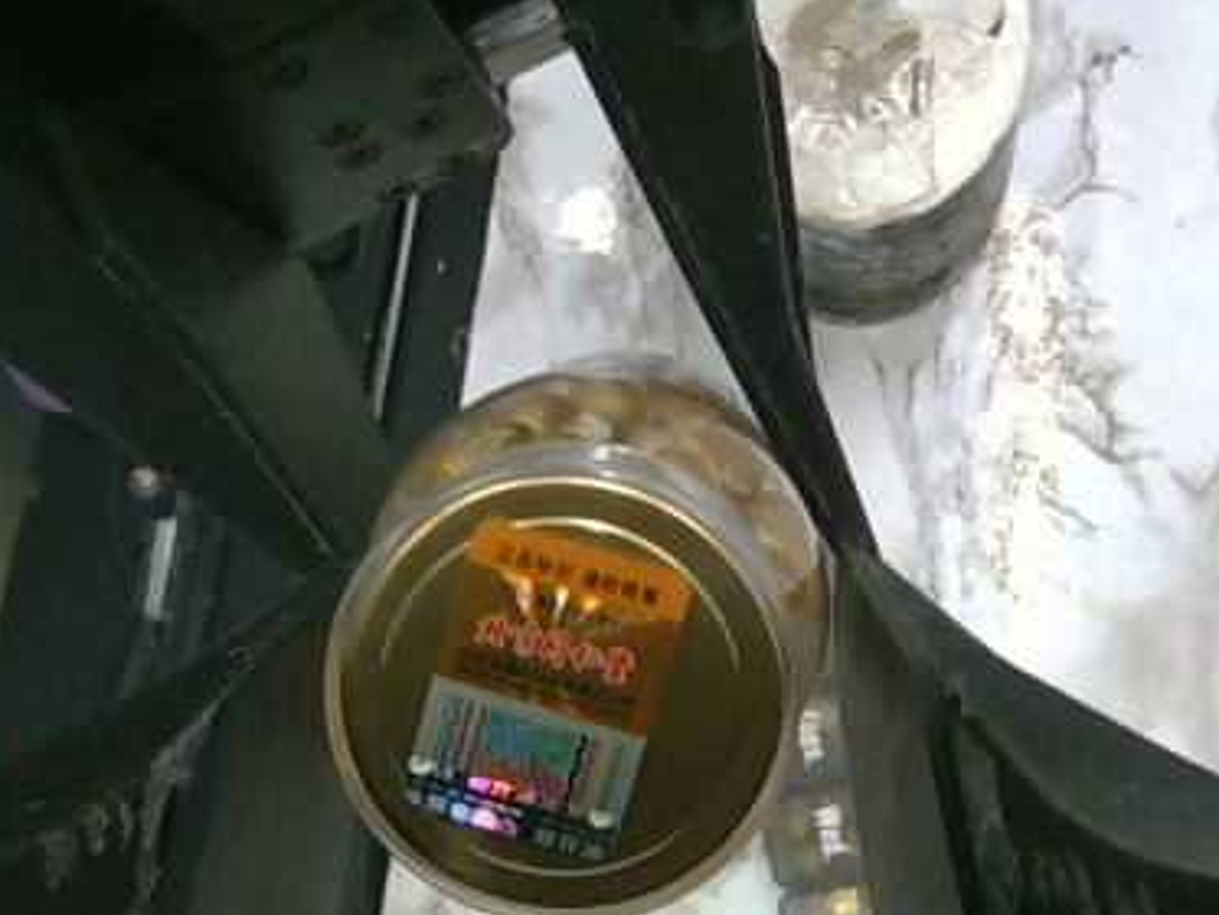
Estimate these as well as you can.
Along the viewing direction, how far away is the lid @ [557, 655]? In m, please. 0.106 m
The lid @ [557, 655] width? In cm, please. 3.9 cm
